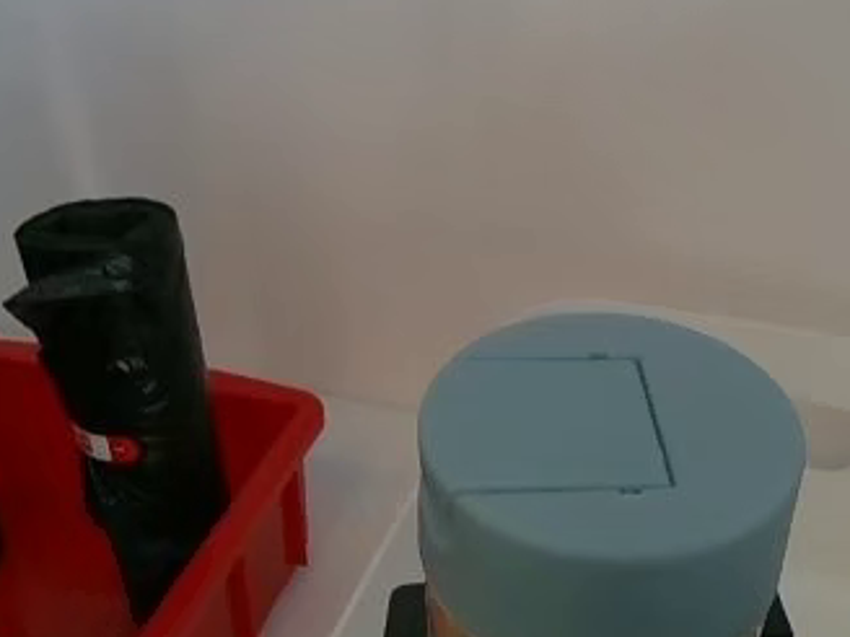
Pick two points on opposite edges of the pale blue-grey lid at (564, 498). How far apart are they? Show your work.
Real size ≈ 4.1 cm
Endpoints: (421, 498), (794, 498)
Size in pixels = 794 − 421 = 373 px
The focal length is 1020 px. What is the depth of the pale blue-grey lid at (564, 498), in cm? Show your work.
Distance from the camera = focal length × real size / size in pixels = 1020 × 4.1 / 373 = 11.2 cm
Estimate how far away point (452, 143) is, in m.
0.436
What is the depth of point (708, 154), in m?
0.411
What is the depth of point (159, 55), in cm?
44.8
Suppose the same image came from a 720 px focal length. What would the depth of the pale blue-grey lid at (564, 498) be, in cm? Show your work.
Distance from the camera = focal length × real size / size in pixels = 720 × 4.1 / 373 = 7.9 cm
